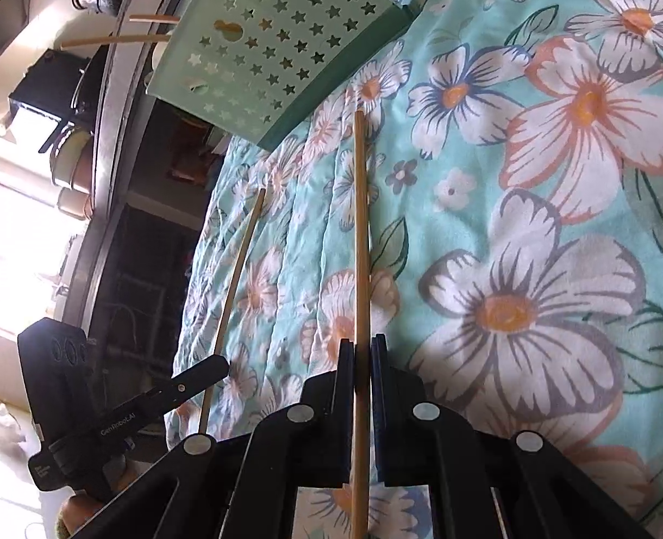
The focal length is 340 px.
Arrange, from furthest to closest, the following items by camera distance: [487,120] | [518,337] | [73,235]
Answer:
[73,235] > [487,120] > [518,337]

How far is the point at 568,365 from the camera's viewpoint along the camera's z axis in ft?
0.218

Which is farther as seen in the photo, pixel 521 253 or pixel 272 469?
pixel 521 253

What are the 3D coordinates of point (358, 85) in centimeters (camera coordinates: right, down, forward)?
(1.6, -12.0, 19.5)

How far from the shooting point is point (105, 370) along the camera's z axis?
1194 mm

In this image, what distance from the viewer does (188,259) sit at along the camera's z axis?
146.2 centimetres

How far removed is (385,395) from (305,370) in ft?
0.282

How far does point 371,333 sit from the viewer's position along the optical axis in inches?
5.26

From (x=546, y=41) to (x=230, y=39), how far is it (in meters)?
0.212

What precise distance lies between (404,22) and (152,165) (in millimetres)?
1107

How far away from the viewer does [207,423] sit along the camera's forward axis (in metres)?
0.251

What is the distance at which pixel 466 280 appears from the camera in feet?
0.336

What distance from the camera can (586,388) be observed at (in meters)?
0.060

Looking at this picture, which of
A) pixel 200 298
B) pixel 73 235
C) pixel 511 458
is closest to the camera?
pixel 511 458

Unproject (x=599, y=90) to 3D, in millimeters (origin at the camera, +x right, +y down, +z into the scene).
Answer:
(82, -57, 68)

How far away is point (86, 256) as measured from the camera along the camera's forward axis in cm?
102.6

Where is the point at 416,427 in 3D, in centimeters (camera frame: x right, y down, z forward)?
(2.0, 3.8, 7.2)

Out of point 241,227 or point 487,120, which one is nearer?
point 487,120

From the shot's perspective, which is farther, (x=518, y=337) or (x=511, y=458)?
(x=518, y=337)

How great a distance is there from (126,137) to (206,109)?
1.837 ft

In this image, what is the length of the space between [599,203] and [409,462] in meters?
0.081

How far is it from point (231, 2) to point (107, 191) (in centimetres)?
94.5

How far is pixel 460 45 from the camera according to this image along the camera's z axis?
4.99 inches
